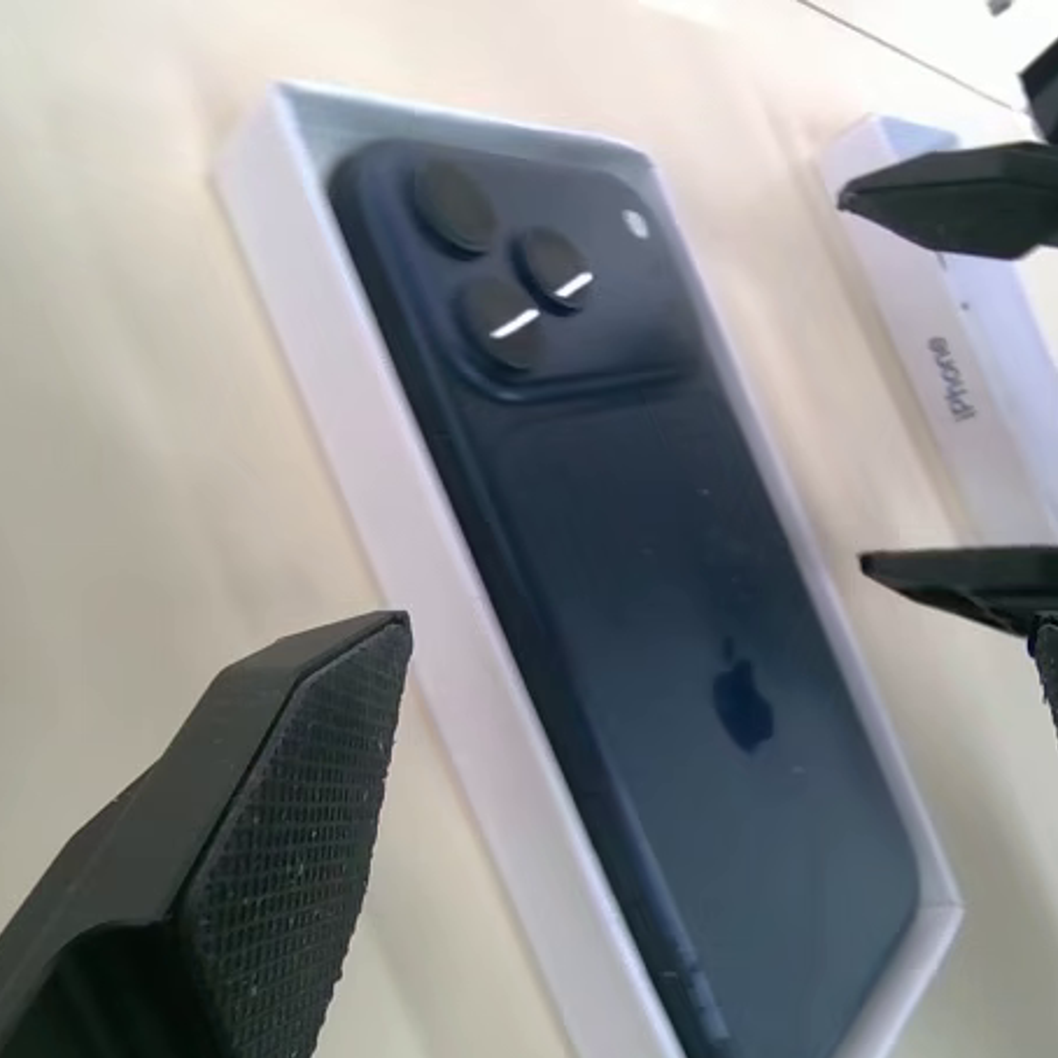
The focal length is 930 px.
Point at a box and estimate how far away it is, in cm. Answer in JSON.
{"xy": [283, 152], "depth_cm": 12.9}
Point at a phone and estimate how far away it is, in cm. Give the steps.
Pixel: (537, 315)
Edge pixels: (472, 150), (830, 1054)
Apparent size = sqrt((830 - 472)^2 + (1054 - 150)^2) = 972 px
Actual size ≈ 15.9 cm
Distance from the camera = focal length * actual size / apparent size = 930 * 15.9 / 972 = 15.2 cm
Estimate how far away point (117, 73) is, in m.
0.13
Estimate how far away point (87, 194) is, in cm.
12.5
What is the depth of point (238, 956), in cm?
6.3
